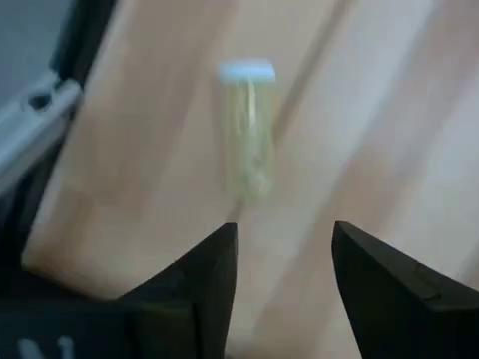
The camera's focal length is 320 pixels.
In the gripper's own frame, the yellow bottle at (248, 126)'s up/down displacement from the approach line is 2.3 cm up.
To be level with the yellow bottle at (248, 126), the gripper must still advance 7.5 cm.
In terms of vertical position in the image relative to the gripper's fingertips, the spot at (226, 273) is further down.
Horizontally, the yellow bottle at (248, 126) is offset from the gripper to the left.
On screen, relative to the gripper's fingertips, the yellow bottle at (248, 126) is higher.
